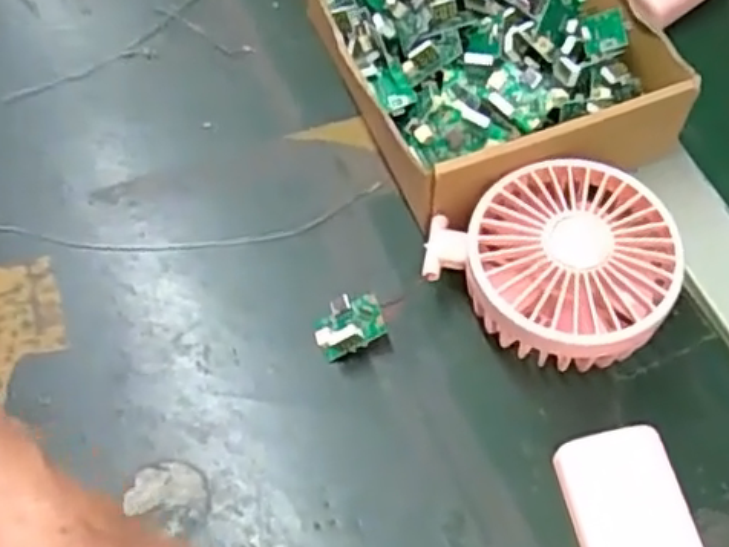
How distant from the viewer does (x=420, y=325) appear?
0.386 metres

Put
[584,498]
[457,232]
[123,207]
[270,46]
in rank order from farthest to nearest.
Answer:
1. [270,46]
2. [123,207]
3. [457,232]
4. [584,498]

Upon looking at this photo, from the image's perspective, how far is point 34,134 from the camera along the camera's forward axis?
438 mm

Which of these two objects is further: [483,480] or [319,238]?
[319,238]

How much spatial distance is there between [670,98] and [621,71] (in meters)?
0.028

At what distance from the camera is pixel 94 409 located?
1.213ft

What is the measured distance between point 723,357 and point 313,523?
186 millimetres

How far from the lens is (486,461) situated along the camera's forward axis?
0.354 meters

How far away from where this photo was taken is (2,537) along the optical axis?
249 millimetres

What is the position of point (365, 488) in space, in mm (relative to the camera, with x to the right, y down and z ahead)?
(1, 85, 350)

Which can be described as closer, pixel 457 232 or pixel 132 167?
pixel 457 232

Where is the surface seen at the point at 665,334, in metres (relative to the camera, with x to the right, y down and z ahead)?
(0.131, 0.027, 0.372)

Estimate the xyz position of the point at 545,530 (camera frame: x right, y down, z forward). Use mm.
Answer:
(72, 101, 341)

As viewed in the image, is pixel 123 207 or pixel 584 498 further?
pixel 123 207

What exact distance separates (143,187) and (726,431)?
284mm

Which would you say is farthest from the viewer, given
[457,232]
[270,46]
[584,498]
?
[270,46]

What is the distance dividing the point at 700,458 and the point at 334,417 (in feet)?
0.498

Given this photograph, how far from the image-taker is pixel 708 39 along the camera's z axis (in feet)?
1.568

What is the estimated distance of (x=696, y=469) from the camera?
34.8 centimetres

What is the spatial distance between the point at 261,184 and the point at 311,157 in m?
0.029

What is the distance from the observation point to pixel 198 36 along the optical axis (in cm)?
47.3

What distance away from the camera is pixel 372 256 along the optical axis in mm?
404

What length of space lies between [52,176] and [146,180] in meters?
0.042
